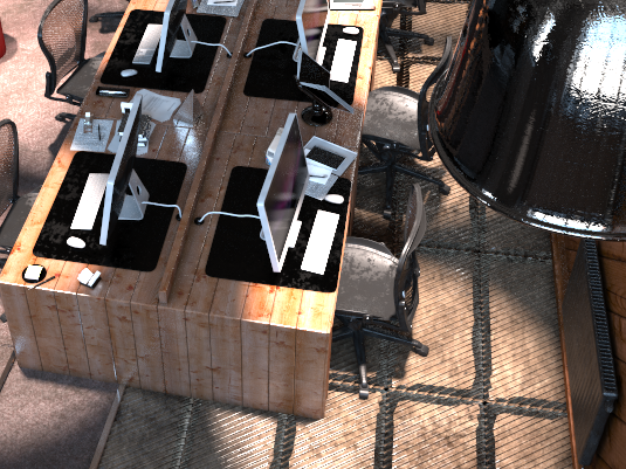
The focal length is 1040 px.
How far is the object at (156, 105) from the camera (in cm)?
648.1
